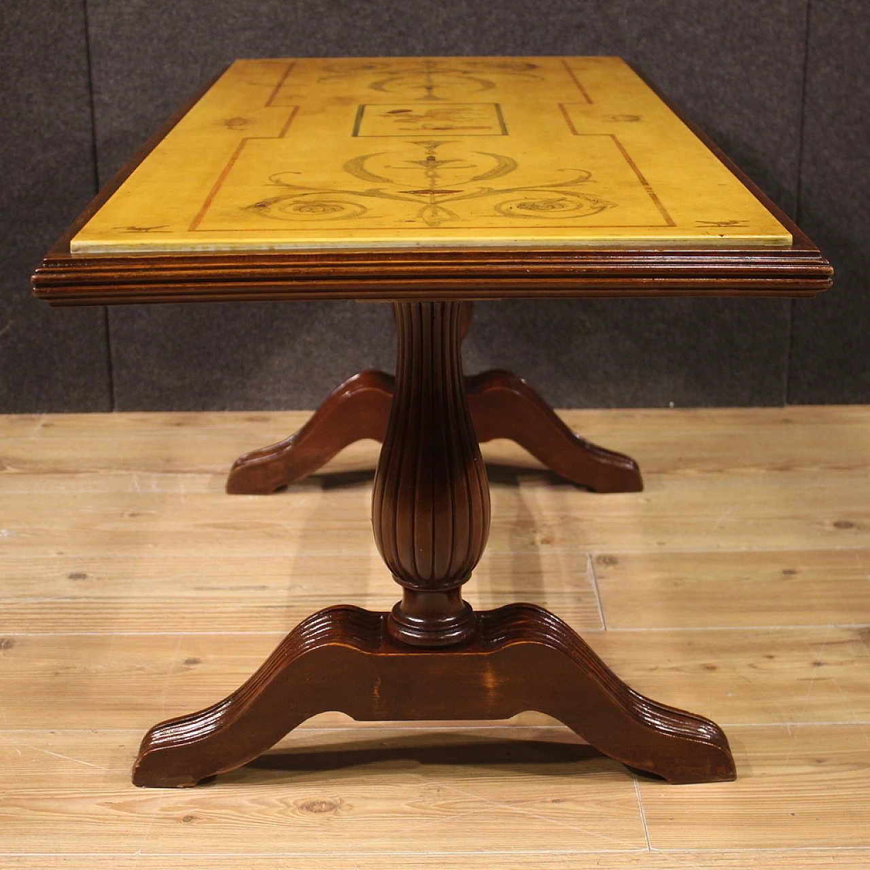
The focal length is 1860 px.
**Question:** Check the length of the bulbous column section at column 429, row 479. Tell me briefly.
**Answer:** Maybe 1.0 feet.

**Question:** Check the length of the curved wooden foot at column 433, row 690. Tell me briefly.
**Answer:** Maybe 1.6 feet.

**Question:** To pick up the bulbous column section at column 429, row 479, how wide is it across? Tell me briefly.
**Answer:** My estimate is 0.3 feet.

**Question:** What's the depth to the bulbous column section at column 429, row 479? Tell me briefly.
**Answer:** That's 5.3 feet.

